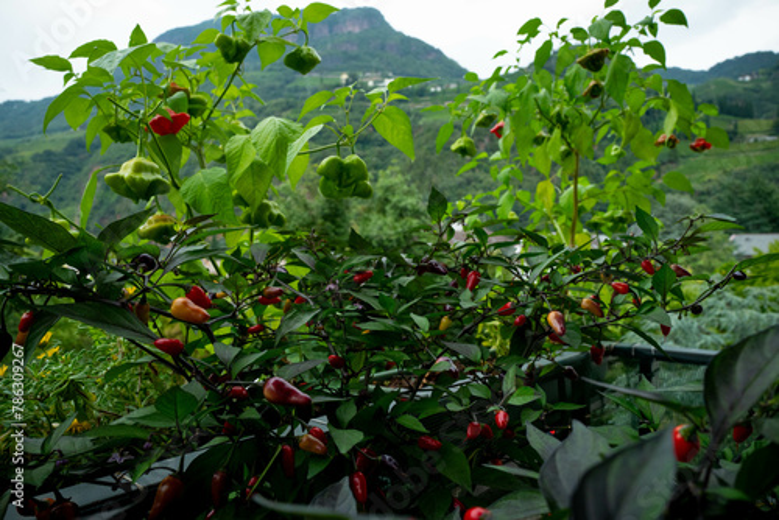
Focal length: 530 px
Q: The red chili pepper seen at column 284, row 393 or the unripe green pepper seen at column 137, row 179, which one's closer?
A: The red chili pepper.
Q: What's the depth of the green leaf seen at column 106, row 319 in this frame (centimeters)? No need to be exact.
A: Roughly 30 centimetres.
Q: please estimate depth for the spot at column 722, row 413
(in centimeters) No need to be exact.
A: Roughly 22 centimetres.
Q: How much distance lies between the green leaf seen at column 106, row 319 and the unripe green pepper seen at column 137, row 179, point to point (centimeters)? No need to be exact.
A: Roughly 25 centimetres.
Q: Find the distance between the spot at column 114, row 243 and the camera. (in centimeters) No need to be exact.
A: Roughly 35 centimetres.
